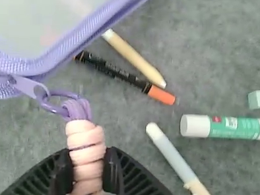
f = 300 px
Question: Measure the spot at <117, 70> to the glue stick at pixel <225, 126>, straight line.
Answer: 10.7 cm

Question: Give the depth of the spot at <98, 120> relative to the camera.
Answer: 27.2 cm

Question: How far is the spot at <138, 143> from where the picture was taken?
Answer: 27.4 cm

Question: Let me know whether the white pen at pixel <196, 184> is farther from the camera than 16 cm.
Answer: yes

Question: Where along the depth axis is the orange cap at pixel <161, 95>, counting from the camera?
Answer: 27.8 cm

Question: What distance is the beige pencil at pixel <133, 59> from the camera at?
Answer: 27.9 cm

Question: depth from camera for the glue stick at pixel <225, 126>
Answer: 27.0 cm

